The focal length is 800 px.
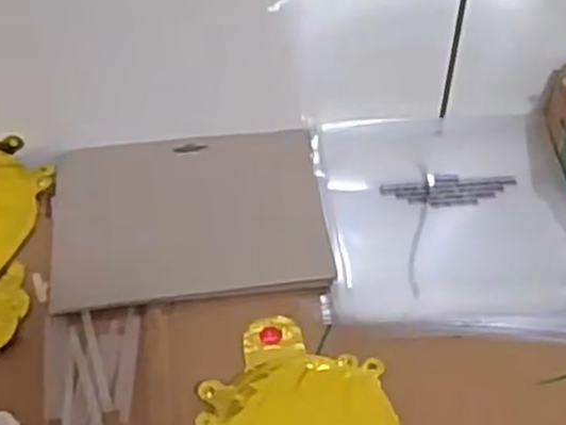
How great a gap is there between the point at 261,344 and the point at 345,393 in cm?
6.9

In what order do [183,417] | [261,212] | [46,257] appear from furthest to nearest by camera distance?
[261,212] > [46,257] > [183,417]

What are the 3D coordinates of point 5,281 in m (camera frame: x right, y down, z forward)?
(-0.194, 0.050, 0.590)

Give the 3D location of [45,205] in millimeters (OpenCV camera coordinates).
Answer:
(-181, -5, 642)

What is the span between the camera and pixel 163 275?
0.676m

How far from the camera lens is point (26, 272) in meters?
0.598

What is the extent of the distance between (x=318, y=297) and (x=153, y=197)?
0.175 meters

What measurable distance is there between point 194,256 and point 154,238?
0.036m

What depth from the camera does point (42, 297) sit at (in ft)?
1.905

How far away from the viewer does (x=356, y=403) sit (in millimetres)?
517

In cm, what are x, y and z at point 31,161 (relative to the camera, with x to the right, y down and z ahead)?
(-20.2, -4.0, 68.0)

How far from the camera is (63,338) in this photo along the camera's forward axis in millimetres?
550

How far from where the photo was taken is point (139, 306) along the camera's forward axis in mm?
574

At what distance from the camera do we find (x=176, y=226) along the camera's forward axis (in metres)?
0.680

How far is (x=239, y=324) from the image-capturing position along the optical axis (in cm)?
56.3

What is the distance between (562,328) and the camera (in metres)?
0.554

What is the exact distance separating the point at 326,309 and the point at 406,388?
8.1 centimetres

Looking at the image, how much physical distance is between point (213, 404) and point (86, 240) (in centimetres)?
20.0

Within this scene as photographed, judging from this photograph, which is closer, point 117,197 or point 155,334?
point 155,334

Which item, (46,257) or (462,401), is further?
(46,257)

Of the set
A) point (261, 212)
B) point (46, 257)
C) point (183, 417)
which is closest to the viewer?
point (183, 417)

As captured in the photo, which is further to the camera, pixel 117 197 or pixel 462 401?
pixel 117 197

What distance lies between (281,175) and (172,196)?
9.3cm
